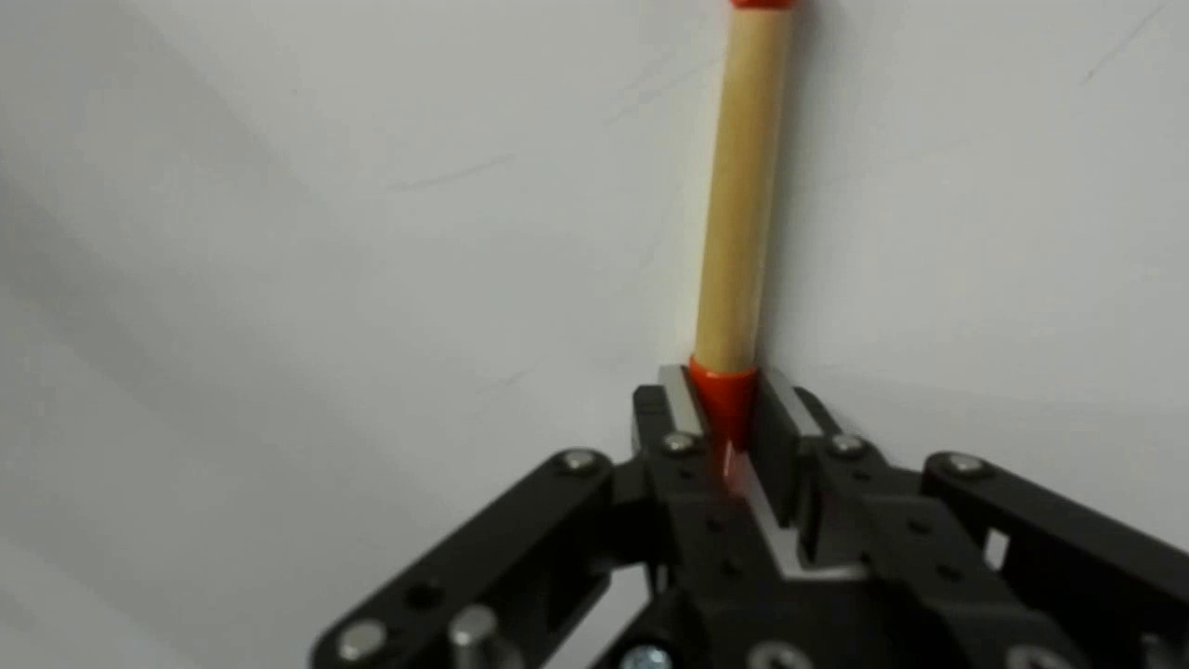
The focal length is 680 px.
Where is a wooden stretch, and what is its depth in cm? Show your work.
Location: (738, 204)
Edges: (705, 225), (770, 232)
Size in pixels = √((770 - 705)² + (232 - 225)²) = 65 px
Real size ≈ 1.4 cm
Depth = focal length · real size / size in pixels = 680 · 1.4 / 65 = 14.6 cm
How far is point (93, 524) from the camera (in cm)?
22.0
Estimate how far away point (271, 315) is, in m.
0.177
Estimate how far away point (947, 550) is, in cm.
9.3
